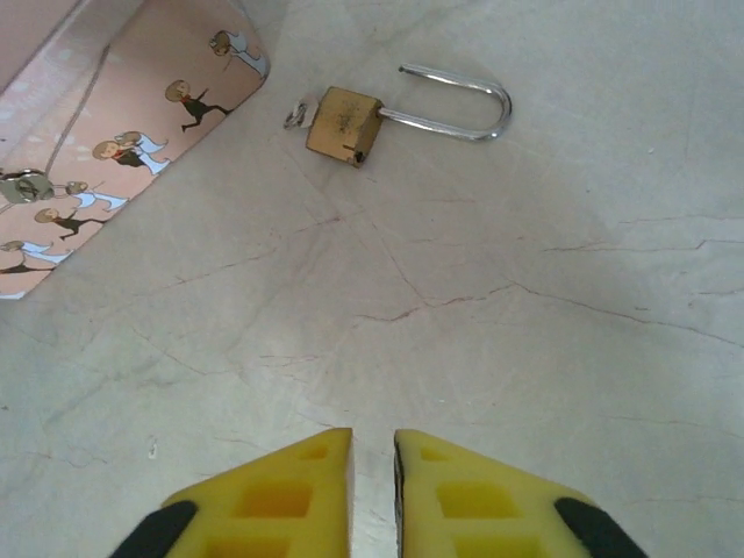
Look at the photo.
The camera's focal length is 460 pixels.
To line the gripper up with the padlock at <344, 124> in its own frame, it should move 0.01 m left and 0.05 m up.
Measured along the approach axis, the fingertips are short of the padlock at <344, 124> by 0.14 m.
